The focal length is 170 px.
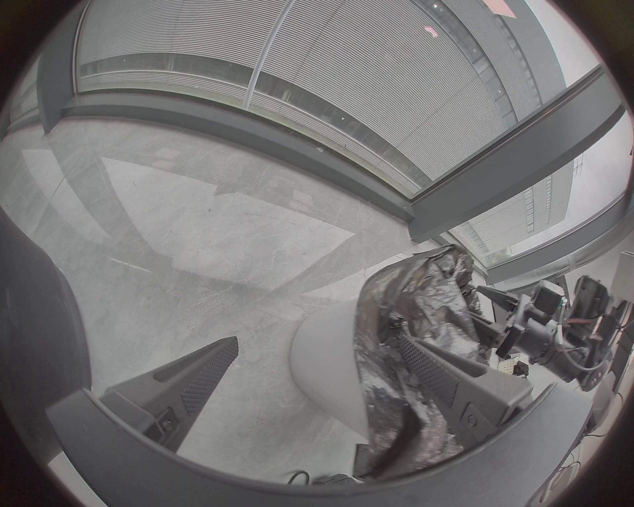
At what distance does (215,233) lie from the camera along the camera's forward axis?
273 millimetres

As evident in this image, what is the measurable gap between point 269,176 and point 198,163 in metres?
0.162

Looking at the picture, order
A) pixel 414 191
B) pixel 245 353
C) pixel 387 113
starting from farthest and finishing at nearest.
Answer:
pixel 414 191, pixel 387 113, pixel 245 353

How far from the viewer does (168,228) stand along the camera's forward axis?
232 millimetres

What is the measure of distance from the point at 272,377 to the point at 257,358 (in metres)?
0.043

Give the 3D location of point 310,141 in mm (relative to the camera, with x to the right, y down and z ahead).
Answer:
(-19, -320, 431)

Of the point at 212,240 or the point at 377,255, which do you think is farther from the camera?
the point at 377,255

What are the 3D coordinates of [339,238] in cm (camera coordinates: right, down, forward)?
(5.3, -3.9, 41.5)

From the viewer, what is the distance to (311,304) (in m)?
0.322

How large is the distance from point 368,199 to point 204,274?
49.7 cm

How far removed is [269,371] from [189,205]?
325 mm

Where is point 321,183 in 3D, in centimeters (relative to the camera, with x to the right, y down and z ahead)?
(1.0, -19.7, 45.2)

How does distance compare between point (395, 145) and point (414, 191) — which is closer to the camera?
point (395, 145)

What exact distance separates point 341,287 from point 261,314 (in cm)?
18.1

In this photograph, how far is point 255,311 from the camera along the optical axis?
266 millimetres

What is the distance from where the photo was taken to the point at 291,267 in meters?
0.326

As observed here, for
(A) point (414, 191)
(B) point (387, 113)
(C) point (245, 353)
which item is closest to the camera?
(C) point (245, 353)

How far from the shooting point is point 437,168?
0.470 meters

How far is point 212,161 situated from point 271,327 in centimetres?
36.5

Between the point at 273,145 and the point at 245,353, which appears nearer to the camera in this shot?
the point at 245,353

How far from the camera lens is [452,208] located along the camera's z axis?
45.8 centimetres

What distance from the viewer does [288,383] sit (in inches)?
9.72

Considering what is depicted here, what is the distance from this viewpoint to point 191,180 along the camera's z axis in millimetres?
276
